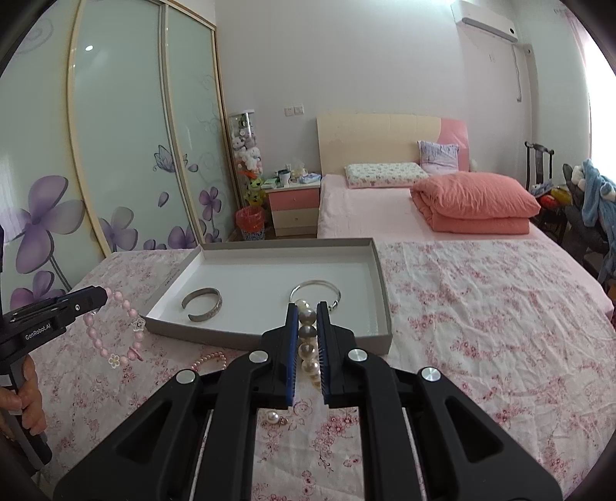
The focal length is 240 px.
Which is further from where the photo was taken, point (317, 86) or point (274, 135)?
point (274, 135)

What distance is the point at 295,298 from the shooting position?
325 millimetres

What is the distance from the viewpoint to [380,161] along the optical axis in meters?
2.01

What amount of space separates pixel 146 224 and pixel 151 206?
0.12m

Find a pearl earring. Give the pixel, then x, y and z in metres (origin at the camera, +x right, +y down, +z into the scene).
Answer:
(274,418), at (-0.029, 0.150, 0.172)

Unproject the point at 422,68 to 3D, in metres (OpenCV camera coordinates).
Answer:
(1.096, -1.737, 1.565)

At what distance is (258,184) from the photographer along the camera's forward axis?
83.62 inches

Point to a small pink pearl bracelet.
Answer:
(209,360)

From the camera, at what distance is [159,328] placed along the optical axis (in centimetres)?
26.3

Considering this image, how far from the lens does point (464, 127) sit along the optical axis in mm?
1734

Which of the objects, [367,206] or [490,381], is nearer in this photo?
[490,381]

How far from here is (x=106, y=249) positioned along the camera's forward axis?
788mm

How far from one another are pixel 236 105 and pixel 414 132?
1714 millimetres

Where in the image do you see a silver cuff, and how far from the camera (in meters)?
[203,305], 0.328 meters

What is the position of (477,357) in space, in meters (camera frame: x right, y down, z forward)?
(0.189, 0.119, 0.194)

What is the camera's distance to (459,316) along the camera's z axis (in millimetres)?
252

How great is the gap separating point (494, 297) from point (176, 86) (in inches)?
78.37

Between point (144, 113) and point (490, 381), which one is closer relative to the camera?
point (490, 381)

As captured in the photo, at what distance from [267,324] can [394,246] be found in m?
0.27

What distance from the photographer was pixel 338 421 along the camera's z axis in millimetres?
171
